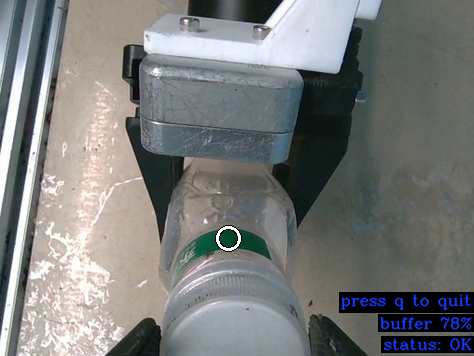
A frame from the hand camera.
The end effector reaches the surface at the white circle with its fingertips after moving 2 mm left, 12 mm up and 30 mm forward.
